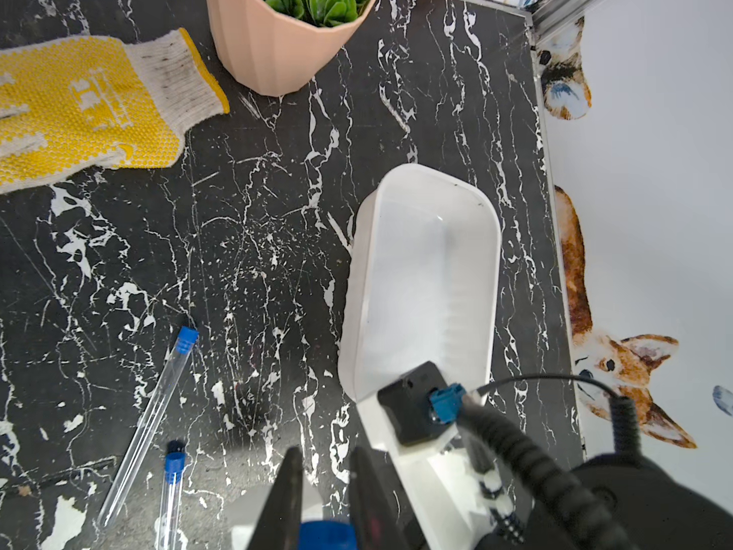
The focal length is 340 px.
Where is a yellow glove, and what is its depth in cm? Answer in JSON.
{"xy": [61, 106], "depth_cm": 27.0}
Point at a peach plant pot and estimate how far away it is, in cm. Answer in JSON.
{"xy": [272, 49], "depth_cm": 26.2}
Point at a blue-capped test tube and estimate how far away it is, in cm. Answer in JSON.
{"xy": [178, 358], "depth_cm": 30.0}
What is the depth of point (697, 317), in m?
0.45
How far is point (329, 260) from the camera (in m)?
0.37
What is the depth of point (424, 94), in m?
0.43
